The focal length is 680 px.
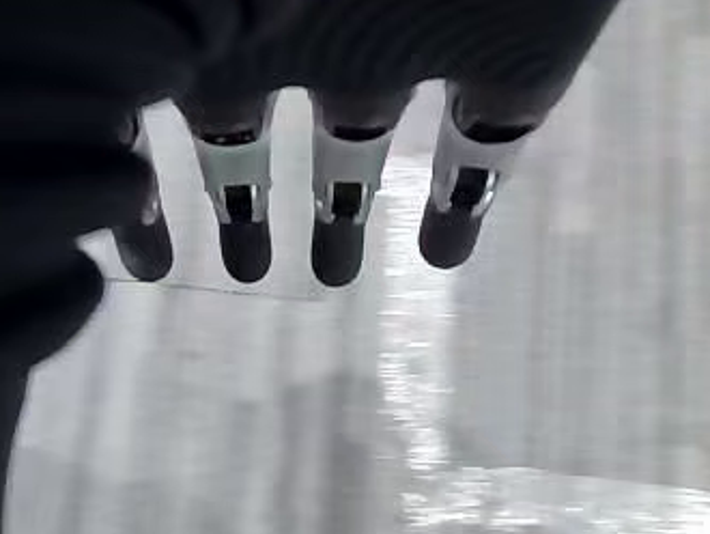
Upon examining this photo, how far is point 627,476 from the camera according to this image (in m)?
0.557

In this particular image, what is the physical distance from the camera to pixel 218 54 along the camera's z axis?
6.3 cm

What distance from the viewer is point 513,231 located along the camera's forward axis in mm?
598

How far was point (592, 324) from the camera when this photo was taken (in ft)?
1.914

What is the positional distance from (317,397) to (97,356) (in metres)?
0.196

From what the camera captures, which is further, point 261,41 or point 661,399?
point 661,399

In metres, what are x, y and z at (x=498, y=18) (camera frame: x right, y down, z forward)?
(0.013, -0.023, 0.072)

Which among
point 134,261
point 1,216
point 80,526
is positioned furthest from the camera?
point 80,526

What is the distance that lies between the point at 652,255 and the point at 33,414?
0.534 m

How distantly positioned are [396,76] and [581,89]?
58.7 centimetres

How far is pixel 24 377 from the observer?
64mm

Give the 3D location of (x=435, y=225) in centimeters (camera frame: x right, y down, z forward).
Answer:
(2.0, -1.0, 18.3)

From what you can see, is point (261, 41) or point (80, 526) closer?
point (261, 41)

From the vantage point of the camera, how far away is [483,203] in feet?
0.586

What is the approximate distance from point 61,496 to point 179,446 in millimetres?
114

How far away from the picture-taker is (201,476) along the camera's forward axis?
545 millimetres

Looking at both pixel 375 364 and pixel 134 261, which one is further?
pixel 375 364

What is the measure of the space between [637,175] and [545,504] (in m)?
0.276

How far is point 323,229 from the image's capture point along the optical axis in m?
0.169

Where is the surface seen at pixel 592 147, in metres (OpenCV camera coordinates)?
(0.189, -0.093, 0.616)

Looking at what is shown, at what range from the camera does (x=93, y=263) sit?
0.214 feet

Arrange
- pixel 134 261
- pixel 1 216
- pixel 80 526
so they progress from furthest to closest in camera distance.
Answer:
pixel 80 526, pixel 134 261, pixel 1 216

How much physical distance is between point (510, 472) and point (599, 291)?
162 mm
